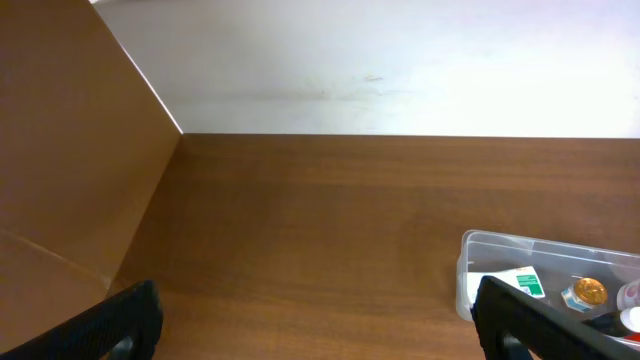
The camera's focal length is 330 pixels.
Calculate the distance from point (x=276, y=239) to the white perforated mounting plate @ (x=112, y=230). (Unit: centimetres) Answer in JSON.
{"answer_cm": null}
Am I right that the brown board @ (x=69, y=150) is closer to the camera than point (x=136, y=94), or not? Answer in JSON.
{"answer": true}
